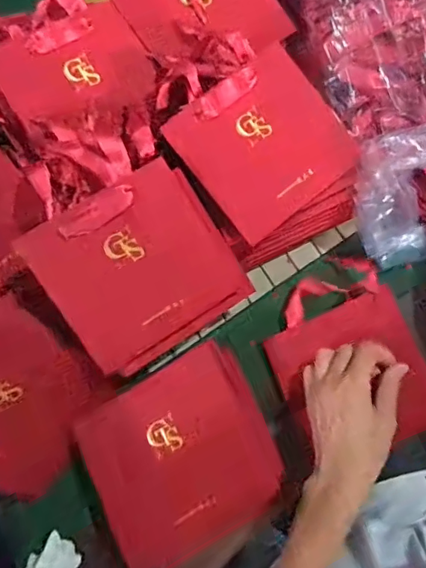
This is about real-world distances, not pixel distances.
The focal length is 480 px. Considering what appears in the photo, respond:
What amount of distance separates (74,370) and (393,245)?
13.10 inches

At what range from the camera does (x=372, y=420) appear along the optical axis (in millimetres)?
421

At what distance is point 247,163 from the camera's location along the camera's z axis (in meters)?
0.44

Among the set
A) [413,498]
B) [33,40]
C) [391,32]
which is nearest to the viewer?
[391,32]

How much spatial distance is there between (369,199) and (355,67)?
0.14 m

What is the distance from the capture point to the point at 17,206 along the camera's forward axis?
49.8 centimetres

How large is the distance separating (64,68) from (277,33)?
8.41 inches

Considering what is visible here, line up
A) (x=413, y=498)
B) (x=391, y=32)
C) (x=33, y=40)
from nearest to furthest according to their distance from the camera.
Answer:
(x=391, y=32), (x=33, y=40), (x=413, y=498)

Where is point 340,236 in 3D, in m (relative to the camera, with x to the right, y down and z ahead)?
(0.142, -0.054, 0.513)

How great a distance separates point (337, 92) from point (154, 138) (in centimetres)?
18.3

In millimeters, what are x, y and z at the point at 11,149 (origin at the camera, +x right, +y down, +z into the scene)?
(-192, -136, 492)

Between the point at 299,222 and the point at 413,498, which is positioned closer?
the point at 299,222

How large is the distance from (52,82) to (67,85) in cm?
1.3

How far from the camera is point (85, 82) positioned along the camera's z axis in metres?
0.47

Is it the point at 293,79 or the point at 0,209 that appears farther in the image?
the point at 0,209

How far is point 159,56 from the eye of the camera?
470mm

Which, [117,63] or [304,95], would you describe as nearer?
[304,95]

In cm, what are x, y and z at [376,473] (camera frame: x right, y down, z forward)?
(13.8, 15.3, 41.2)

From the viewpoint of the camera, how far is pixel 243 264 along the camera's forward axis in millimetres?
473

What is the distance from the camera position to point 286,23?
1.507ft

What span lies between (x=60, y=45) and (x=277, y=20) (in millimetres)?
216

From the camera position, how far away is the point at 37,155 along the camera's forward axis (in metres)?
0.48

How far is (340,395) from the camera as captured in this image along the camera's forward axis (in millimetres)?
413
